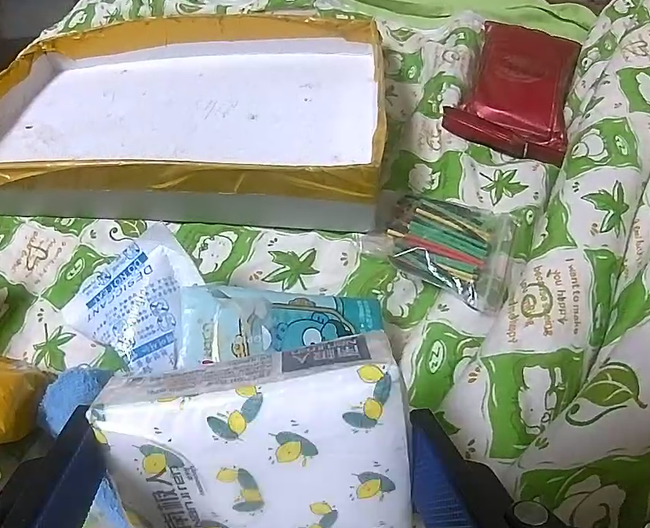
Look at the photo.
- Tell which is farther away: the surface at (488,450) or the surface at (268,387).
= surface at (488,450)
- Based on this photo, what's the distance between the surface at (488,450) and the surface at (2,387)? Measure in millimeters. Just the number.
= 176
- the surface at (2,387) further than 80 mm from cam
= yes
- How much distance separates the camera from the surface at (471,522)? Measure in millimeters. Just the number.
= 73
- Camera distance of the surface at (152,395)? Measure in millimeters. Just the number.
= 100
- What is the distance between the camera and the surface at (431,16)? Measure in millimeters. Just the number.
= 377
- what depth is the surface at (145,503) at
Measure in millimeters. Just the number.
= 101
